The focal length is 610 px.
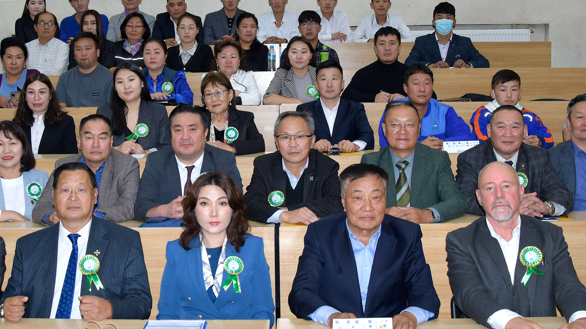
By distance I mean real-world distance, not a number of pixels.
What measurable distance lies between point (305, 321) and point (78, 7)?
5601mm

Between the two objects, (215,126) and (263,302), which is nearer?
(263,302)

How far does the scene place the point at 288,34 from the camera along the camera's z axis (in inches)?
261

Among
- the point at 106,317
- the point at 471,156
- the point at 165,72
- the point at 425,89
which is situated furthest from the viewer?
the point at 165,72

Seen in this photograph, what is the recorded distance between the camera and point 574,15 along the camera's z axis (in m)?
7.52

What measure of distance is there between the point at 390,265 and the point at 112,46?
170 inches

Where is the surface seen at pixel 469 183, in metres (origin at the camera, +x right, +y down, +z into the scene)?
(0.89, 0.10, 3.07)

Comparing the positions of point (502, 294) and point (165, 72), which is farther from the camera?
point (165, 72)

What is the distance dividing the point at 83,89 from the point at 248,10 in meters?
3.27

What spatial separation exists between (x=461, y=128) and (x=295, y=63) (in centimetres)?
147

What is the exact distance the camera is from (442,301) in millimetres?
2569

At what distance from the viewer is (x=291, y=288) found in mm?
2419

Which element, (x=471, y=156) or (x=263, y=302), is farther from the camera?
(x=471, y=156)

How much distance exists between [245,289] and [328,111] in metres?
2.17

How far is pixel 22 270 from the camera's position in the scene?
7.29 ft

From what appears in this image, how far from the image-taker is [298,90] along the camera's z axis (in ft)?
15.9

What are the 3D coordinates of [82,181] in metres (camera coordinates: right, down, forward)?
(-0.78, 0.06, 2.27)

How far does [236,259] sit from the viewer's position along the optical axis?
2.18 metres

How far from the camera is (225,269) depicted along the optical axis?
2.19 meters

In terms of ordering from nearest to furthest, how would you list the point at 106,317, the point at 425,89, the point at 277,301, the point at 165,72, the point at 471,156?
the point at 106,317 → the point at 277,301 → the point at 471,156 → the point at 425,89 → the point at 165,72

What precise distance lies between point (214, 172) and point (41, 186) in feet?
4.41

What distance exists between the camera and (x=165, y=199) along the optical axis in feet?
9.99

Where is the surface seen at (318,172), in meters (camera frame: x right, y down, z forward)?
(0.13, 0.04, 3.10)
